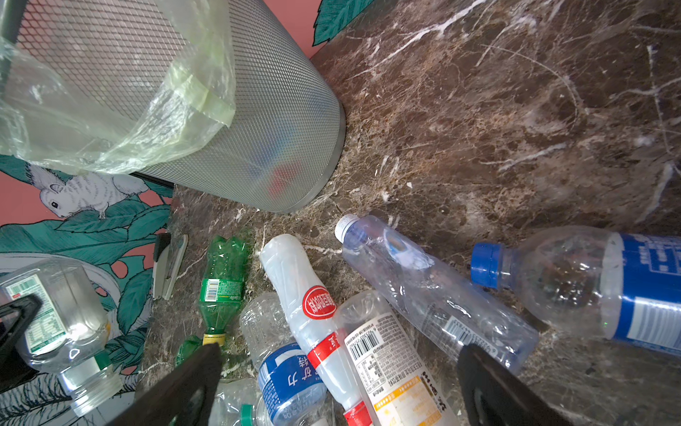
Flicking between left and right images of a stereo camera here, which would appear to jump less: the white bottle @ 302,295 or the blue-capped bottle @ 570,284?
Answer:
The white bottle
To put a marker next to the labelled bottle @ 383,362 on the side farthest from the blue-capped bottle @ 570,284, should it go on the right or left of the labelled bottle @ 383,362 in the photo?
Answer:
Left
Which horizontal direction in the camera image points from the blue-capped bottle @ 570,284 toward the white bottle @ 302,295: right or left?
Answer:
Left
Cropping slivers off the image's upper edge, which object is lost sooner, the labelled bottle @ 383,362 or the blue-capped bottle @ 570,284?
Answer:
The blue-capped bottle
